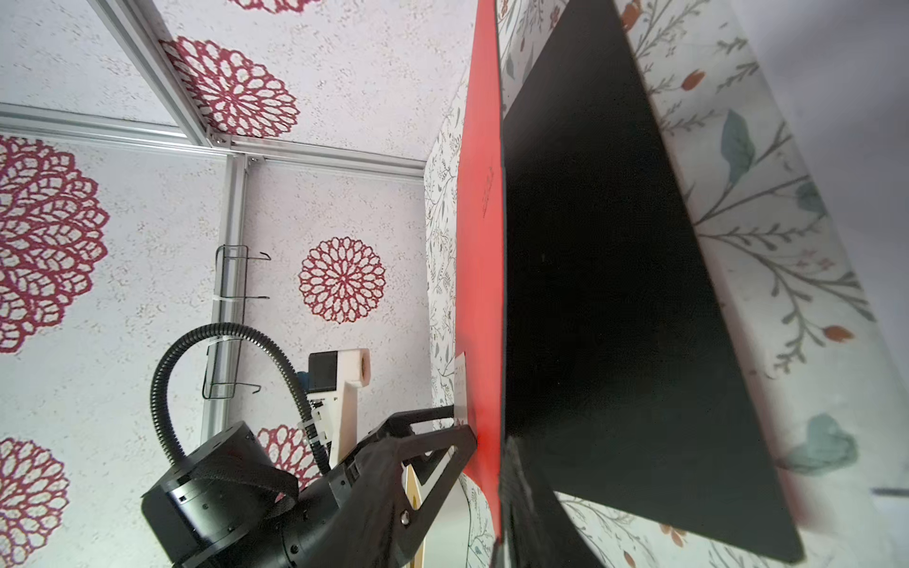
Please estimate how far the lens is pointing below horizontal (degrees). about 22 degrees
